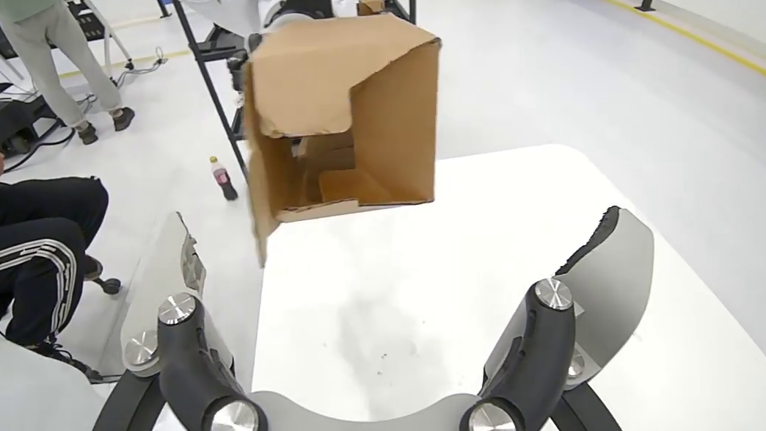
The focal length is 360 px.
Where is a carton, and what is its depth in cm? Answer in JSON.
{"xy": [379, 103], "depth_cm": 16.5}
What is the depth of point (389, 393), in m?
0.397
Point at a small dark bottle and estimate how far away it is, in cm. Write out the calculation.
Position in the image: (225, 180)
Endpoints: (211, 156), (233, 200)
Apparent size = sqrt((233 - 211)^2 + (200 - 156)^2) = 49 px
Actual size ≈ 24.4 cm
Distance from the camera = focal length * actual size / apparent size = 360 * 24.4 / 49 = 179.3 cm
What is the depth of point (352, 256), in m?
0.538
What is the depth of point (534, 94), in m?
2.107
